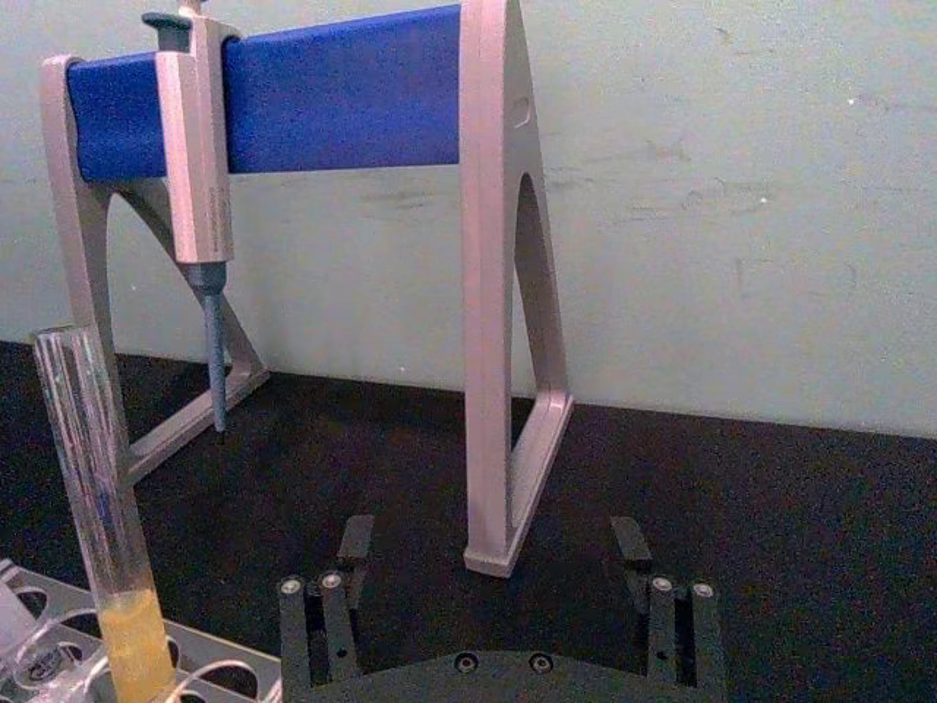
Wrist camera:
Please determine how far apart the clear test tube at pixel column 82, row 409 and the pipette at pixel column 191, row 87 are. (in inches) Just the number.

6.7

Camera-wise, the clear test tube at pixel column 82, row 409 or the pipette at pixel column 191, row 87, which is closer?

clear test tube

